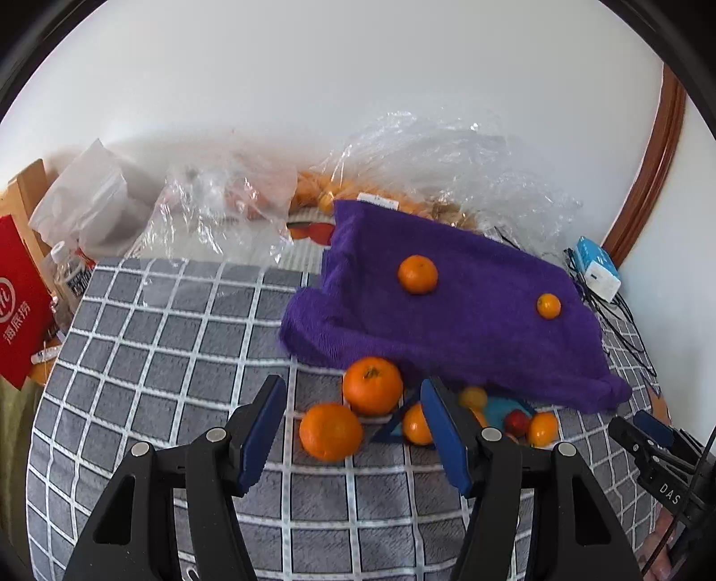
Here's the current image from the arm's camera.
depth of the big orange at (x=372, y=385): 17.3 cm
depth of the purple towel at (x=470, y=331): 25.6 cm
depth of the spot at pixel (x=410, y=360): 19.3 cm
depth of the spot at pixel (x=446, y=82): 29.5 cm
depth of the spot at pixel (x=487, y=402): 21.0 cm
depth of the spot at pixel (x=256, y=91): 30.5 cm
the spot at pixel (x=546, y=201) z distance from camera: 34.0 cm
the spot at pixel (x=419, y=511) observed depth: 14.3 cm
